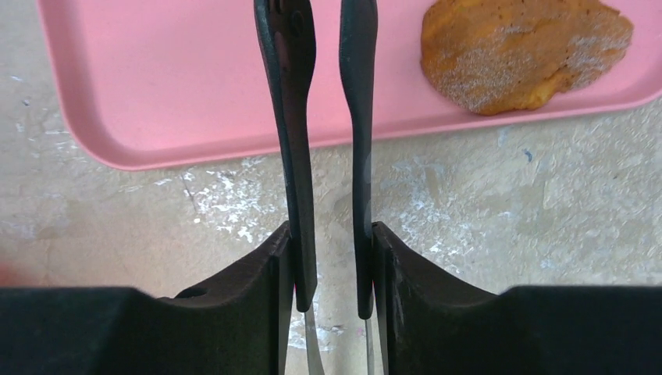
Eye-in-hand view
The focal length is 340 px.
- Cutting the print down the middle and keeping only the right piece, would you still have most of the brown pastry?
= yes
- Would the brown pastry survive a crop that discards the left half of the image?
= yes
